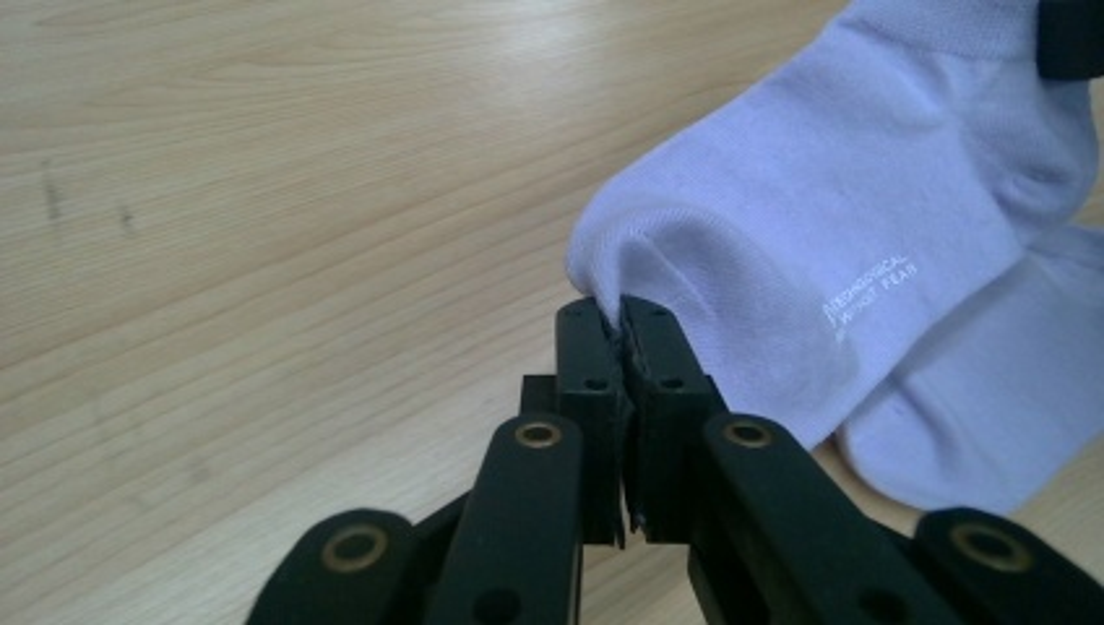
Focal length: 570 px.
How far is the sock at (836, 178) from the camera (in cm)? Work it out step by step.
Real size ~ 7.8 cm
Edges: (753, 87), (952, 307)
Apparent size = sqrt((952 - 753)**2 + (307 - 87)**2) = 297 px
Distance from the camera = focal length * real size / apparent size = 570 * 7.8 / 297 = 15.0 cm
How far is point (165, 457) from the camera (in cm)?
16.5
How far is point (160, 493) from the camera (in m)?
0.160
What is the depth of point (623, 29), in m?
0.284
